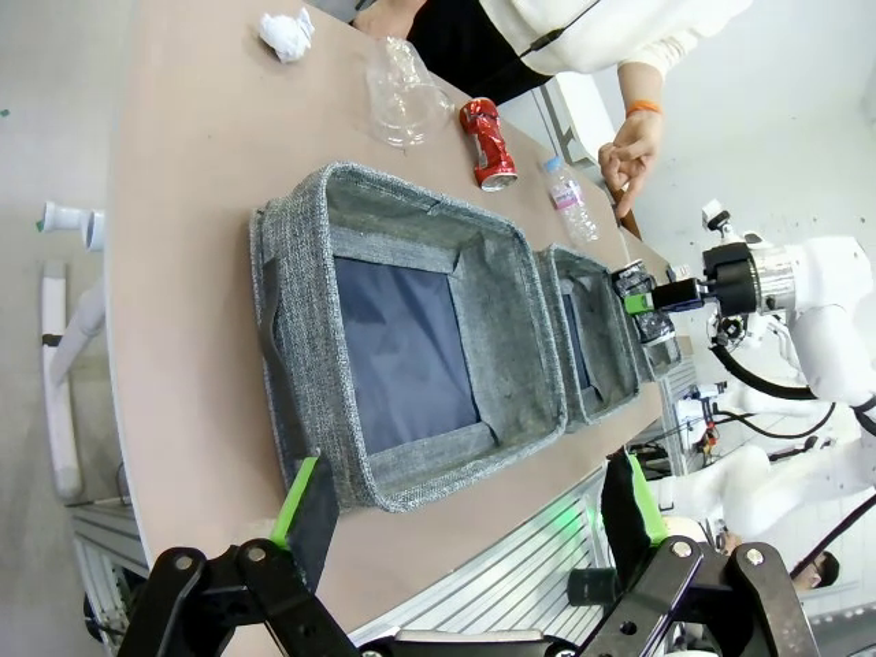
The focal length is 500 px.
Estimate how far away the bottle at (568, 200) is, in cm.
93.3
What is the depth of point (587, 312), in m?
0.81
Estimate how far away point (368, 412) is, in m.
0.39
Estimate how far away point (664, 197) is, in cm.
373.5
